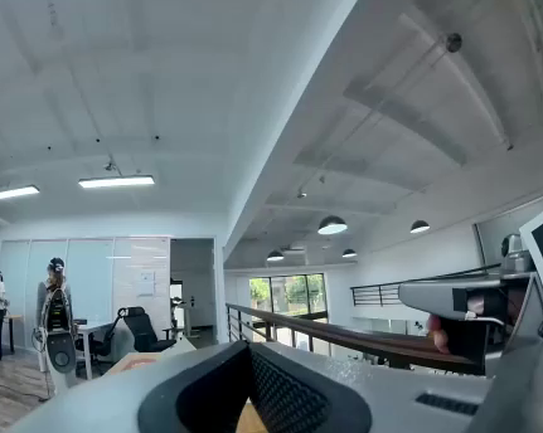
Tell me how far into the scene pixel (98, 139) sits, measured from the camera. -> 2.281 meters
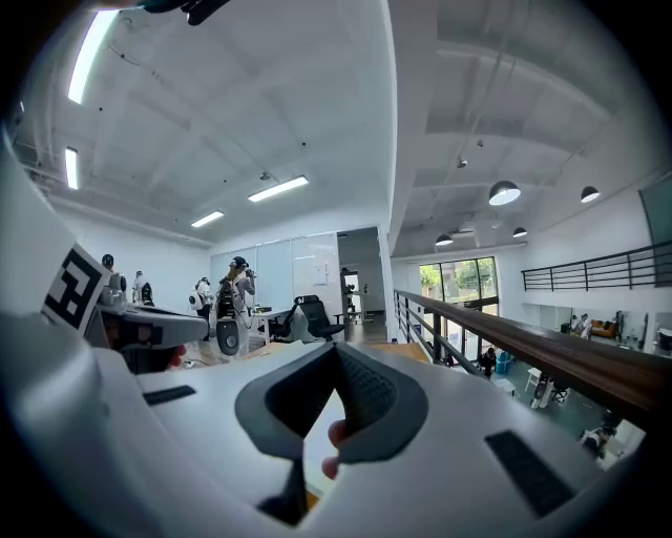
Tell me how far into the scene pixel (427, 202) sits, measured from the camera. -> 3.870 meters
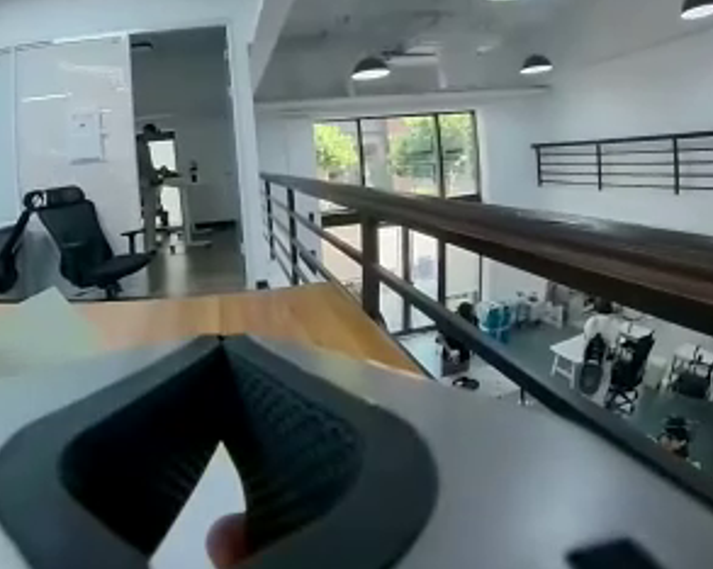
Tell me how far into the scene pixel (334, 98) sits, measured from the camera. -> 5.405 meters
